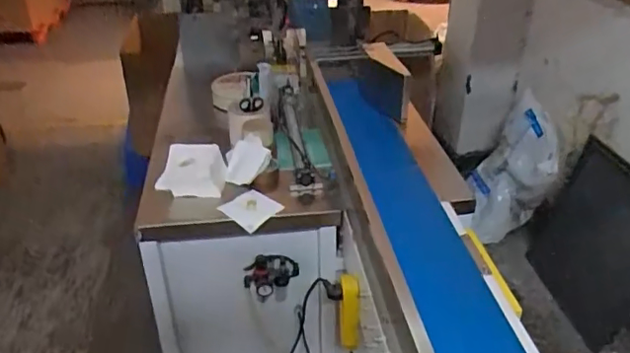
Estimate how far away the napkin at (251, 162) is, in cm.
151.2
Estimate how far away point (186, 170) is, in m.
1.300
